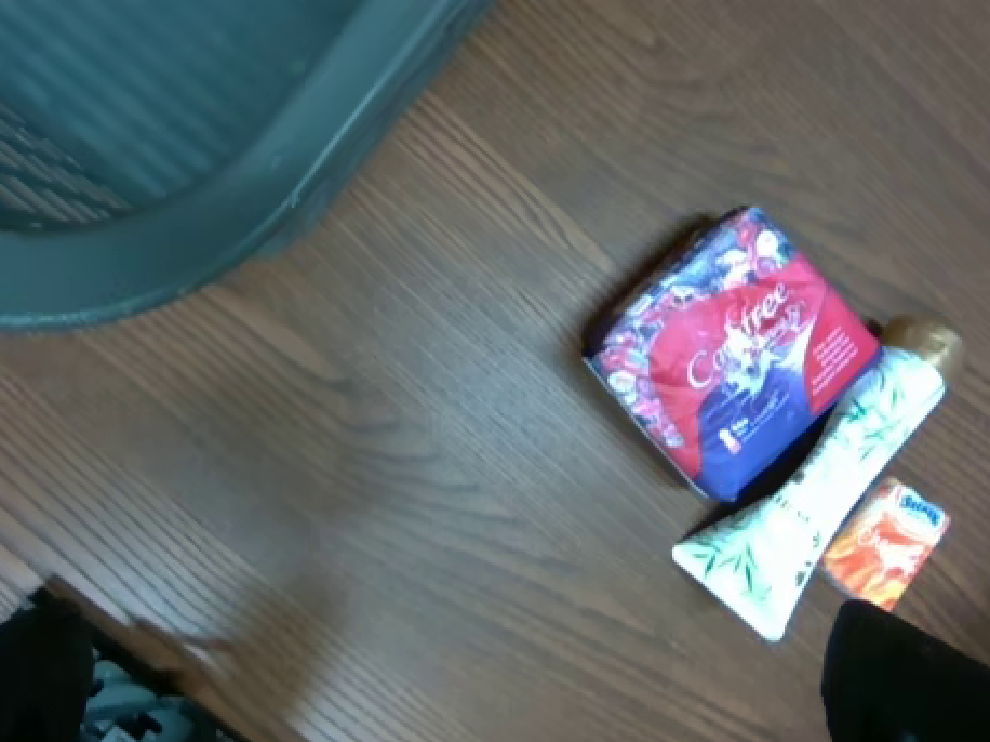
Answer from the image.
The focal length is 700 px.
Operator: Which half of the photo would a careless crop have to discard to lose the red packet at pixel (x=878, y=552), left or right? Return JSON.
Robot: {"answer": "right"}
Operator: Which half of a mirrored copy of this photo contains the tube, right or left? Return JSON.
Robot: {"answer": "left"}
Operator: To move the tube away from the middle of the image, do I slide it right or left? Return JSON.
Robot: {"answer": "right"}
